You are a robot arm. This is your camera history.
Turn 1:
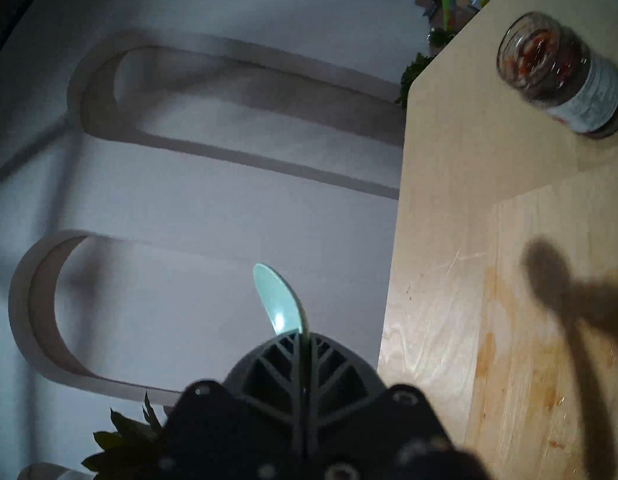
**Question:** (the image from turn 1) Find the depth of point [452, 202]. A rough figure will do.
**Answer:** 325 millimetres

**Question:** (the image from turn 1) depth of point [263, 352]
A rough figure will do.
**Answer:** 97 millimetres

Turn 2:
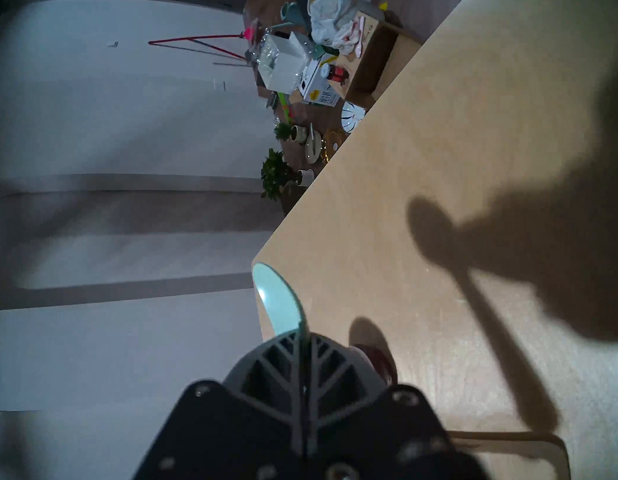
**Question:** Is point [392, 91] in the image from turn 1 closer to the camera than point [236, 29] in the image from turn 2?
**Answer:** yes

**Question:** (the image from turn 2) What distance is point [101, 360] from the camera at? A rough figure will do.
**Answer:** 1217 millimetres

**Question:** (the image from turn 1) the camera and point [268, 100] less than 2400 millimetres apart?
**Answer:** yes

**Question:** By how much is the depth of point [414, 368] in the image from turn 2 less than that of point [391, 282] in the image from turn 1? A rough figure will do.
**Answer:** 210 millimetres

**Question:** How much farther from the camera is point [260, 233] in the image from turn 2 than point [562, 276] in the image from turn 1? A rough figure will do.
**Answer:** 1922 millimetres

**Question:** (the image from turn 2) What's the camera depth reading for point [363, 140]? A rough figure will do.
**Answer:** 258 millimetres

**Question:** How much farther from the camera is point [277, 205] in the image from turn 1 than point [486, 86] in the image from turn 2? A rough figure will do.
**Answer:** 1396 millimetres

